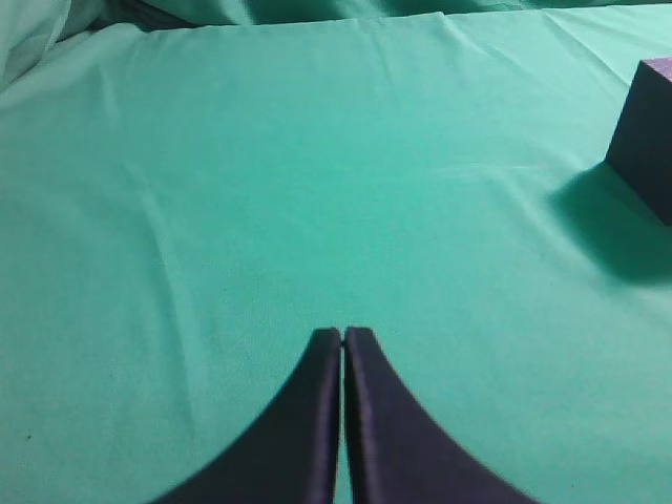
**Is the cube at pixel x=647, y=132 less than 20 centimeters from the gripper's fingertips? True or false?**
false

